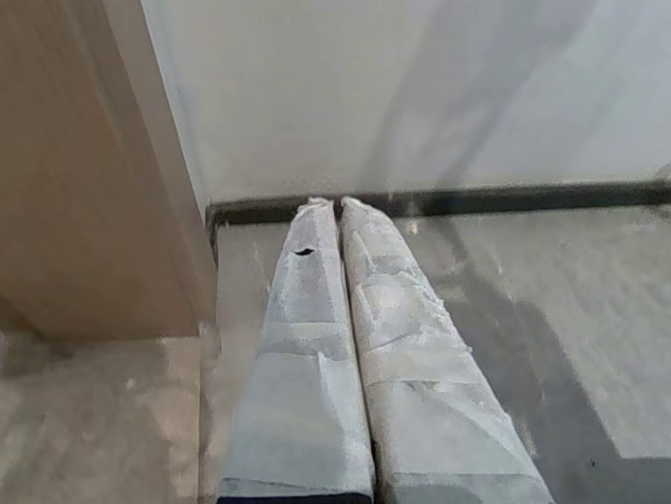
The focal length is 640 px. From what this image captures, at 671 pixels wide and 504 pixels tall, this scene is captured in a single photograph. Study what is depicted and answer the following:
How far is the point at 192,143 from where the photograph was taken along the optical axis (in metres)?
0.675

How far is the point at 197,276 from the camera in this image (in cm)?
63.2

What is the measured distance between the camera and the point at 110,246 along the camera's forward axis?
20.93 inches

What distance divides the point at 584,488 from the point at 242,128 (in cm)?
52.4

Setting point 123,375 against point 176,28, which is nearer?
point 176,28

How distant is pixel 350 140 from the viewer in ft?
2.296

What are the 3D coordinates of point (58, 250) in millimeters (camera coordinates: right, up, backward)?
(-241, 2, -527)

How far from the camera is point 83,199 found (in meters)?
0.464

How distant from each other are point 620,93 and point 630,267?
0.794 feet

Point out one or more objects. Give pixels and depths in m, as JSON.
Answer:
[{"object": "black baseboard", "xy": [533, 196], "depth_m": 0.828}]

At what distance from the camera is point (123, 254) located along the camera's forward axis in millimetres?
544

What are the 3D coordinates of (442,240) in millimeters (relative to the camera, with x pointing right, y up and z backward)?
(133, 15, -814)

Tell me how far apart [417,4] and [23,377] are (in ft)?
1.893

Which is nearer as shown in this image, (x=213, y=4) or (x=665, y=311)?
(x=213, y=4)

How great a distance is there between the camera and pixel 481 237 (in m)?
0.818

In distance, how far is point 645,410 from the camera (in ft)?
2.380

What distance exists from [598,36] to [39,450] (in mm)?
701

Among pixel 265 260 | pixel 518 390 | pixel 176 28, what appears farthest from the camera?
pixel 265 260
